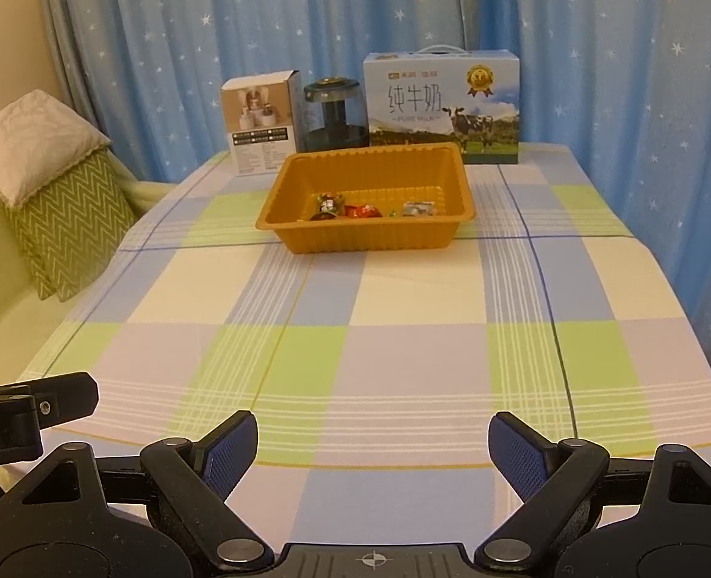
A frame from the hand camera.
Is the surface at (x=275, y=263) at less than 0.3 m from the camera?
nope
Is the distance from the camera to the surface at (x=307, y=527) greater than the distance to the surface at (x=582, y=151)?
nope
Are the camera and the surface at (x=336, y=355) separated by more than 0.79 m?
nope
What's the range from the camera to the surface at (x=349, y=56)?
1.013 m
